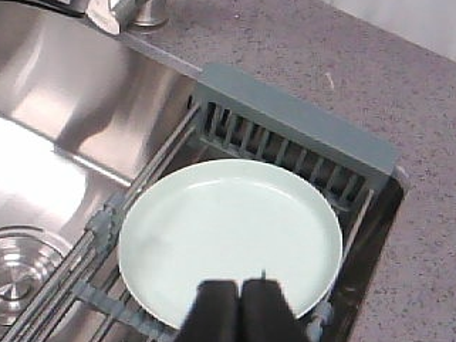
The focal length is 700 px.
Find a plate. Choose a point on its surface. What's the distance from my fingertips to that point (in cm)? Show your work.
Where the fingertips would meet: at (243, 331), depth ~ 12.0 cm
Plate: at (225, 219), depth ~ 60.7 cm
Forward = object depth - fingertip depth = 60.7 - 12.0 = 48.7 cm
Right of the fingertips ~ -1.6 cm
Down from the fingertips ~ 2.4 cm
Distance = sqrt(forward**2 + right**2 + down**2) = sqrt(48.7**2 + (-1.6)**2 + 2.4**2) = 48.8 cm
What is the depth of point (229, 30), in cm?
68.6
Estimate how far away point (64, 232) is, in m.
0.737
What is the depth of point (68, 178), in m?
0.778
